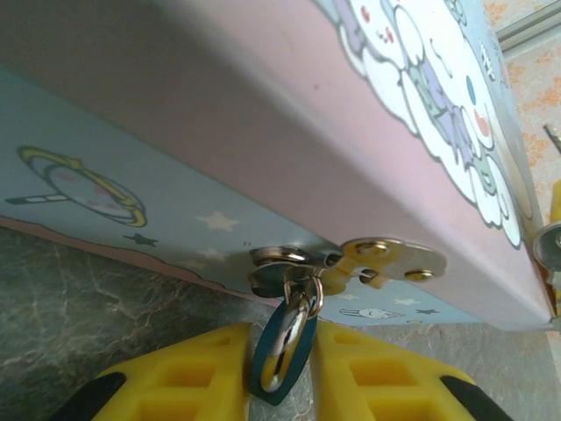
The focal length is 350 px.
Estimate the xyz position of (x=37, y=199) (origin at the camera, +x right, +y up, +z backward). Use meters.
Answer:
(-0.043, 0.002, -0.061)

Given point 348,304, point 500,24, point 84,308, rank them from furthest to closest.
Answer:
1. point 500,24
2. point 348,304
3. point 84,308

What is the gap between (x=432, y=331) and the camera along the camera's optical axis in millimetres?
206

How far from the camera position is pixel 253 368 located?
7.5 centimetres

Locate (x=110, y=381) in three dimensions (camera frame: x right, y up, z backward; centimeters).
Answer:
(-3.0, -3.1, -6.2)

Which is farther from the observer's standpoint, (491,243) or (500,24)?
(500,24)

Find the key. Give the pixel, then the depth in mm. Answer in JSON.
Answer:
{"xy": [548, 247], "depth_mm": 83}

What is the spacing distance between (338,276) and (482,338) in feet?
0.84

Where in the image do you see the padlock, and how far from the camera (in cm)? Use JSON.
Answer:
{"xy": [282, 346], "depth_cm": 7.0}

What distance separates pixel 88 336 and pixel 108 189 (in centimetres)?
4.1

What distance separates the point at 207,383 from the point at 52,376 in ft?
0.11

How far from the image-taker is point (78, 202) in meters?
0.06

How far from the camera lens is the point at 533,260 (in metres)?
0.09

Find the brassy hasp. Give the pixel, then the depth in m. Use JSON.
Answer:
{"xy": [386, 259], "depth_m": 0.062}

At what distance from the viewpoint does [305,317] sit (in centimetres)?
7.2

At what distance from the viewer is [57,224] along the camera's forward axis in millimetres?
70

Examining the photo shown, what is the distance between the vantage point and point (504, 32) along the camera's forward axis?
0.59 metres

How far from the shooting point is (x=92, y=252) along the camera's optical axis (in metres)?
0.08

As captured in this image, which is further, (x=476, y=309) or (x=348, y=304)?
(x=348, y=304)

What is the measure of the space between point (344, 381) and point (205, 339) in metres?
0.03
